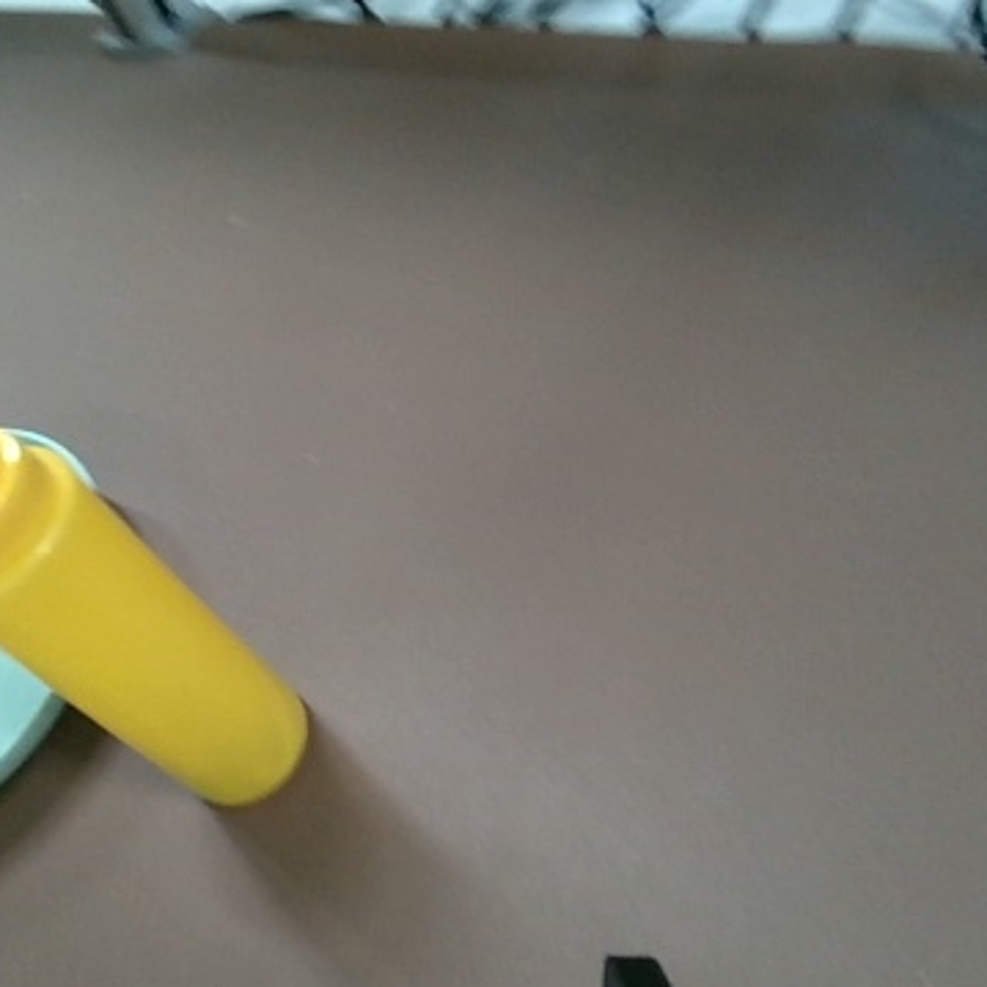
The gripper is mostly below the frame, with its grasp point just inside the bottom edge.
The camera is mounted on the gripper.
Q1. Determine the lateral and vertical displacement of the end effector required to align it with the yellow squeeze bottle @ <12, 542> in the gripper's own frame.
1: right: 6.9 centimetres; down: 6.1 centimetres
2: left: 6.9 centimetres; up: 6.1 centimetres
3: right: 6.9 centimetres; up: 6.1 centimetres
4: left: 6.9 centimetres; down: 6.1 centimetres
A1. 2

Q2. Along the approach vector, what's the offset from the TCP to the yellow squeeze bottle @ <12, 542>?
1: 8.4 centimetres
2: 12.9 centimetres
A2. 1

